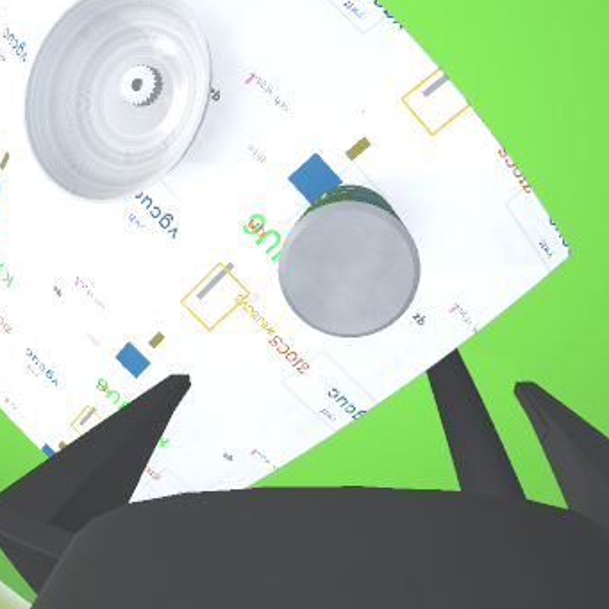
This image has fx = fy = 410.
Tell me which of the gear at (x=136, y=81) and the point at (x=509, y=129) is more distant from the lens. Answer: the point at (x=509, y=129)
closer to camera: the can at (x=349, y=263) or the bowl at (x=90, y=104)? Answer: the can
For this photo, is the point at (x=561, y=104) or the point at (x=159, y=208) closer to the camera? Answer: the point at (x=159, y=208)
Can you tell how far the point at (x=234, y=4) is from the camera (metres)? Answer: about 0.248 metres
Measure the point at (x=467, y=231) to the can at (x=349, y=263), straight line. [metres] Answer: about 0.143 metres
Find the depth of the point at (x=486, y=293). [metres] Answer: about 0.310 metres
